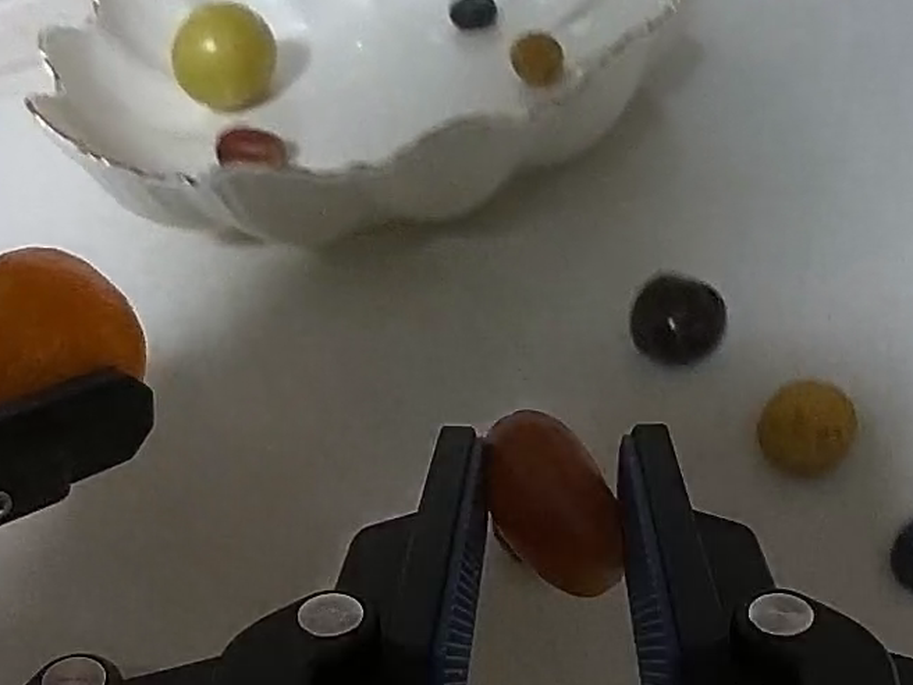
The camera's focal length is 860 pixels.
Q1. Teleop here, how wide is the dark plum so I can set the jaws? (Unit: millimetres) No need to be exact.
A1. ~30 millimetres

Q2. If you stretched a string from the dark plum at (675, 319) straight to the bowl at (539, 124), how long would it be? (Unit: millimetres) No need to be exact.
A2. ~73 millimetres

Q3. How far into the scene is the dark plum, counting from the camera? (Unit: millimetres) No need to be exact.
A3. ~247 millimetres

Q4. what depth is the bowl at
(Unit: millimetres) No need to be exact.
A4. ~266 millimetres

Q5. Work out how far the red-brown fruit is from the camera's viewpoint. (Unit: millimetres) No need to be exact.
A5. ~115 millimetres

